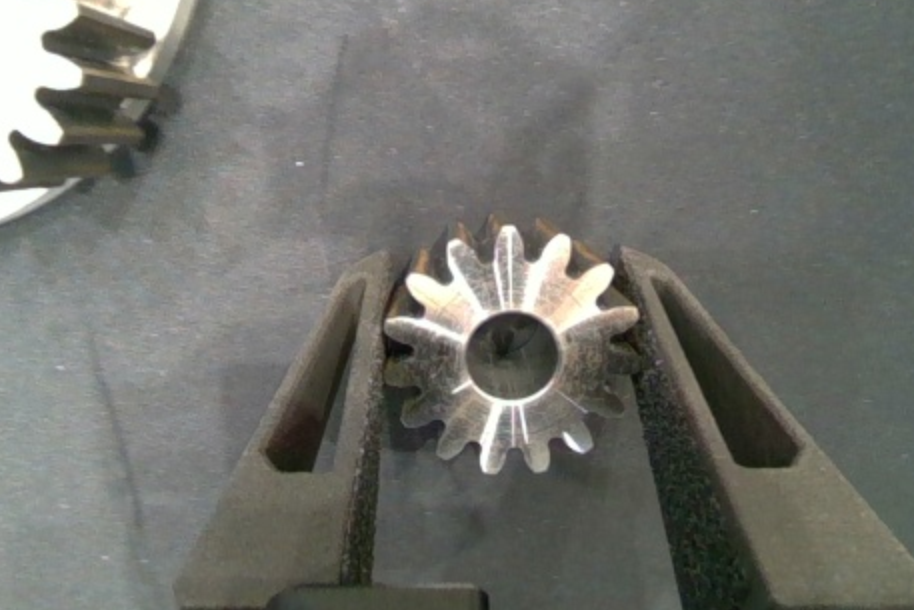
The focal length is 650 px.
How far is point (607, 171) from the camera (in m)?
0.122
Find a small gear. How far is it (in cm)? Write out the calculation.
Position in the image: (515, 359)
Endpoints: (400, 342), (628, 351)
Span in pixels = √((628 − 400)² + (351 − 342)²) = 228 px
Real span ≈ 3.7 cm
Depth = focal length × real span ÷ span in pixels = 650 × 3.7 ÷ 228 = 10.5 cm
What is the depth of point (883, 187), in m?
0.122
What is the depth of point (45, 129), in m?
0.087
